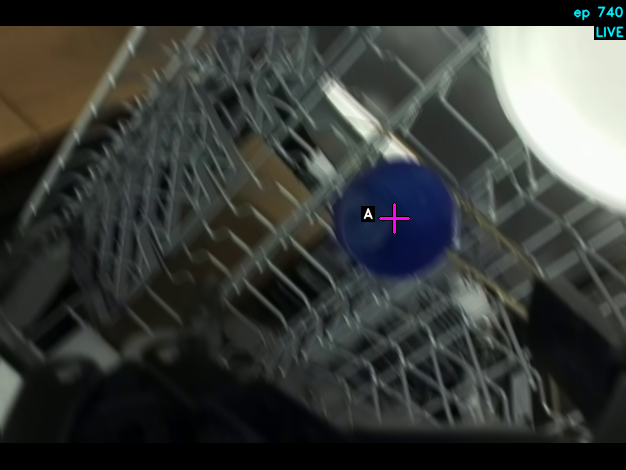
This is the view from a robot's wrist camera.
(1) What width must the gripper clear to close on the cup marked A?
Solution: 7.8 cm
